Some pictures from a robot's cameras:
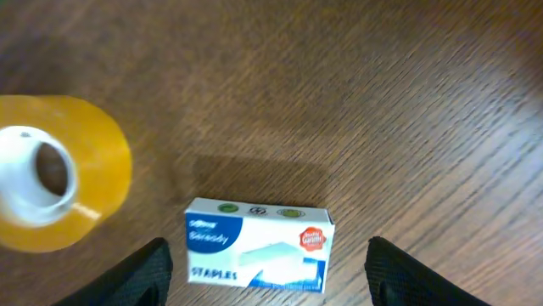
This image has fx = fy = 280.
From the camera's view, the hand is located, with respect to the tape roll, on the right.
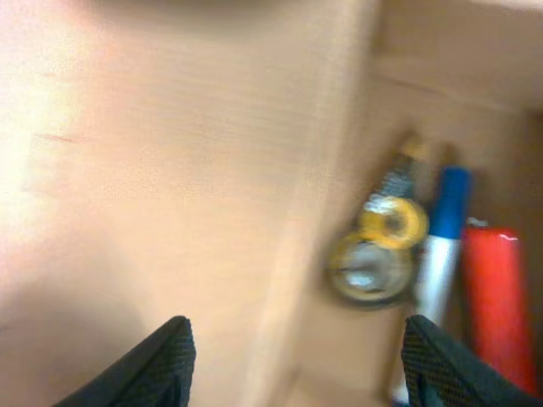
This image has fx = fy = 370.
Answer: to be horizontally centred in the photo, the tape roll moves left.
